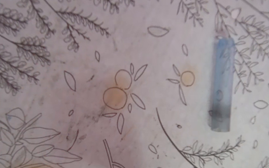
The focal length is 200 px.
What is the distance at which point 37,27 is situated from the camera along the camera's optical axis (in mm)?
91

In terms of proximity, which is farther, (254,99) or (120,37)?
(254,99)

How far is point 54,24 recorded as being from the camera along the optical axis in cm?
9.3

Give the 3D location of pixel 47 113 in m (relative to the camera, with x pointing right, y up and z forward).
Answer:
(-0.042, -0.014, 0.093)

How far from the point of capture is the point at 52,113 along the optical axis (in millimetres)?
94

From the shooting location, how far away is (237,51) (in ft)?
0.402

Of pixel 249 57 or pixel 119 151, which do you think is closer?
pixel 119 151

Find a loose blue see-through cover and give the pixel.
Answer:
(222, 81)

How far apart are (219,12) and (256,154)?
0.085m

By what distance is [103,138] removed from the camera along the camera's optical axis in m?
0.102

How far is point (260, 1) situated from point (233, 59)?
0.106 ft

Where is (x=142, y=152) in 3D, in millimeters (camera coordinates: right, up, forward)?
(4, -36, 108)

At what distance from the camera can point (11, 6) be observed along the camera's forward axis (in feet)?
0.286

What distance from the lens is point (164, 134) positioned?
11.2cm

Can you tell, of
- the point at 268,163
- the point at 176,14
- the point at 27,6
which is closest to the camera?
the point at 27,6

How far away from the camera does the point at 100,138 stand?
101 millimetres

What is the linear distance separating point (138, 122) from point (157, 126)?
11 millimetres
